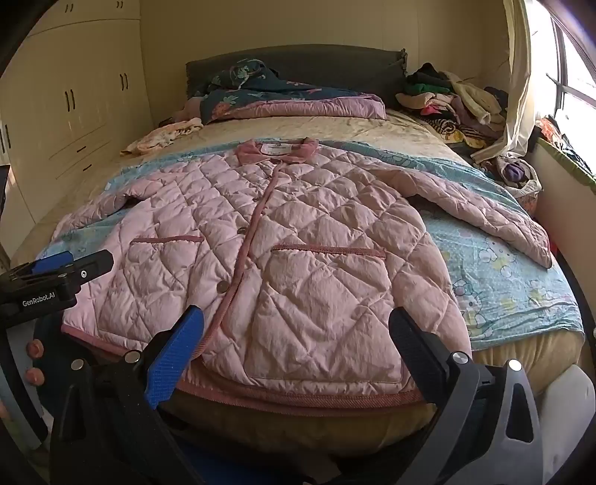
> Tell which is farther away: the point at (468, 216) or the point at (336, 78).
1. the point at (468, 216) 2. the point at (336, 78)
2. the point at (336, 78)
> What's the distance to the point at (193, 228) from the camera position?
1. 1.1 feet 2. 2.3 feet
1. 1.1 feet
> How far away does the point at (257, 72) sit from the point where this was shot?
1. 4.3 feet 2. 6.0 feet
1. 4.3 feet
> Of the two, the point at (182, 83) and the point at (262, 301), which is closest to the camera?
1. the point at (182, 83) 2. the point at (262, 301)
2. the point at (262, 301)
